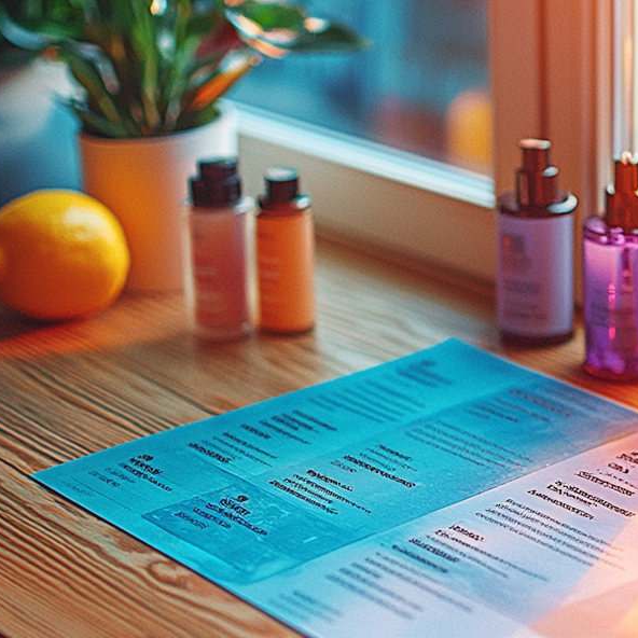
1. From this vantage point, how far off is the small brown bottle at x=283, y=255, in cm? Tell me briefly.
Around 110.9 centimetres.
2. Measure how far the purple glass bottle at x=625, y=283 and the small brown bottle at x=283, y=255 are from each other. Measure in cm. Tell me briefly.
About 19.2 centimetres.
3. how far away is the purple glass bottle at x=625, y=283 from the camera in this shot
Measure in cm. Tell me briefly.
Estimated at 102.9 centimetres.
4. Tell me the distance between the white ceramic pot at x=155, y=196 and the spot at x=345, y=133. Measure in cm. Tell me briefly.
Approximately 18.2 centimetres.
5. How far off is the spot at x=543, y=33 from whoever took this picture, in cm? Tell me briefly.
The depth is 113.1 centimetres.
